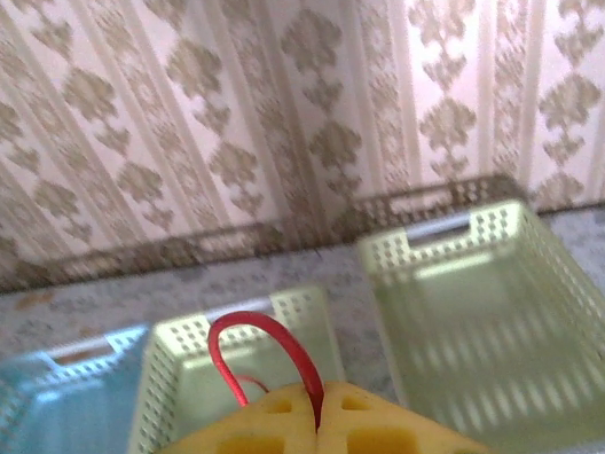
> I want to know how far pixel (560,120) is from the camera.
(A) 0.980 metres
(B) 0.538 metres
B
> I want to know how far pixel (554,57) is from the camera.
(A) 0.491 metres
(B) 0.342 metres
A
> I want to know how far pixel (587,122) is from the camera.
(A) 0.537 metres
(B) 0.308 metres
A
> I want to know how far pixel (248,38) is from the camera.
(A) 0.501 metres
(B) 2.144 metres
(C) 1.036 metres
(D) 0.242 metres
A
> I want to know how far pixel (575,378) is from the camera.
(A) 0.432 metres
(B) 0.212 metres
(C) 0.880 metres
A
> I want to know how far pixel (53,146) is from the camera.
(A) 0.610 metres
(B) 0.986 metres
A
